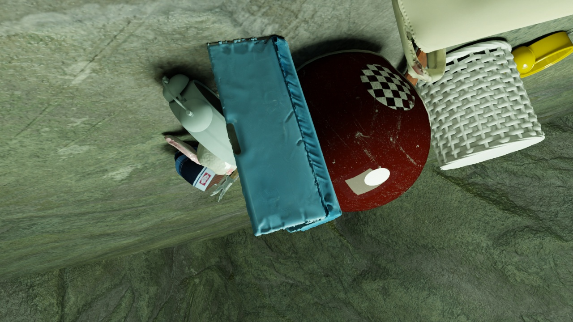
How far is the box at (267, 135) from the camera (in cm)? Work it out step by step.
Opposite edges: (248, 38), (302, 230)
True size across the line of sight ≈ 23.9 cm
Size in pixels = √((302 − 248)² + (230 − 38)²) = 199 px
Focal length ≈ 410 px
Depth = focal length × true size ÷ size in pixels = 410 × 23.9 ÷ 199 = 49.2 cm
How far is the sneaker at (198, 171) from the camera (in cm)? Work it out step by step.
Opposite edges: (174, 157), (219, 182)
True size across the line of sight ≈ 10.8 cm
Size in pixels = √((219 − 174)² + (182 − 157)²) = 51 px
Depth = focal length × true size ÷ size in pixels = 410 × 10.8 ÷ 51 = 86.8 cm
